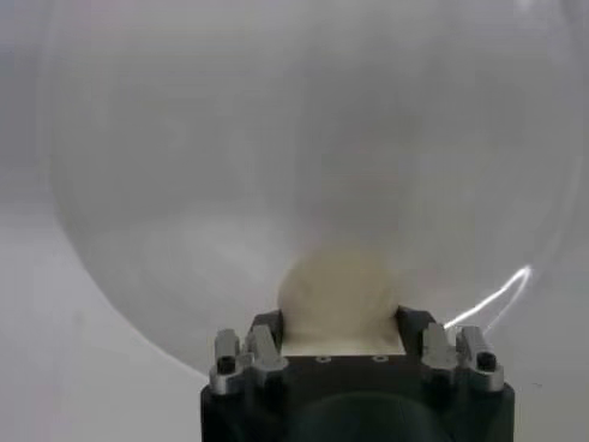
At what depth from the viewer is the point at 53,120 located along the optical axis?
0.764ft

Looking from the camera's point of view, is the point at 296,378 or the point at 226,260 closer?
the point at 296,378

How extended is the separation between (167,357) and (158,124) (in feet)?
0.48

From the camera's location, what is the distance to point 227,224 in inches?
9.96

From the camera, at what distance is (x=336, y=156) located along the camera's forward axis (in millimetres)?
249

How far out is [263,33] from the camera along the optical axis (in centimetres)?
23.8

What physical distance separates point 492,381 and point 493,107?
0.18m

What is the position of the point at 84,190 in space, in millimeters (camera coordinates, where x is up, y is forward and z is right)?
(18, 245, -124)

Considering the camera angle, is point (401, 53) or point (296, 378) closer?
point (296, 378)

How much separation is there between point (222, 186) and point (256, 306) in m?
0.08

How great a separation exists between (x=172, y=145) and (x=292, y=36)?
0.10 m

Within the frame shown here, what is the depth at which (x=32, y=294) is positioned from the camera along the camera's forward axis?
26.0 cm

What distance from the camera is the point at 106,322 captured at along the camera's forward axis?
0.26 m

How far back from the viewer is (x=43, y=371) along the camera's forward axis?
0.874 feet

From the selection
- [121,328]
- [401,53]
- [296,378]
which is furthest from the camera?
[121,328]

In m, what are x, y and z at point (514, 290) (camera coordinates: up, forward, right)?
(-0.048, 0.263, 0.153)

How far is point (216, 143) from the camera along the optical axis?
245 mm

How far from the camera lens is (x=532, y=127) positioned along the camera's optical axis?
0.24 m

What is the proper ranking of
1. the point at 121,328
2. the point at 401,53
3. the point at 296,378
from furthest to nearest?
the point at 121,328
the point at 401,53
the point at 296,378

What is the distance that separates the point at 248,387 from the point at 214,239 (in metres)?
0.12

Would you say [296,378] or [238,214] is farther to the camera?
[238,214]

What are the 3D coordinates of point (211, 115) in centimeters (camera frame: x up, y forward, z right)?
(6.3, 24.3, -4.9)

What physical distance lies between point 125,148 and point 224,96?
0.07 meters
